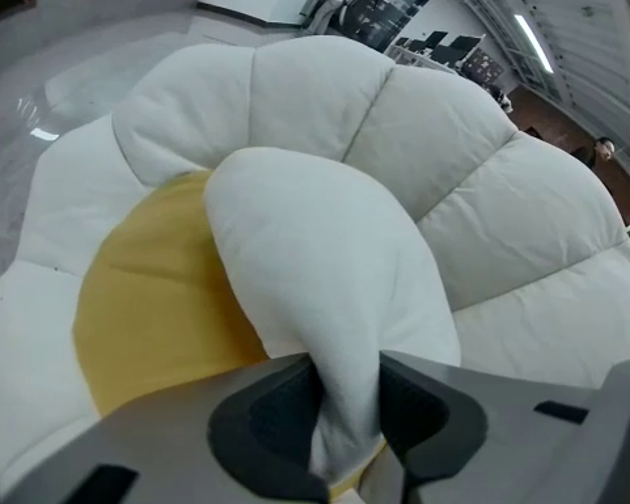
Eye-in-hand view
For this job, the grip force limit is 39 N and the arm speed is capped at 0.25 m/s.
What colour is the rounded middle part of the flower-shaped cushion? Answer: Mustard yellow
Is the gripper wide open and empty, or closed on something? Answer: It is closed on a pinched piece of soft fabric.
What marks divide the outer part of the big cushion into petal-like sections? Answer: Seam lines running outward divide it into puffy sections.
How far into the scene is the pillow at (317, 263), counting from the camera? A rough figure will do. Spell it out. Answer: ninety-nine millimetres
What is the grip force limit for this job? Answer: The grip force limit is 39 N.
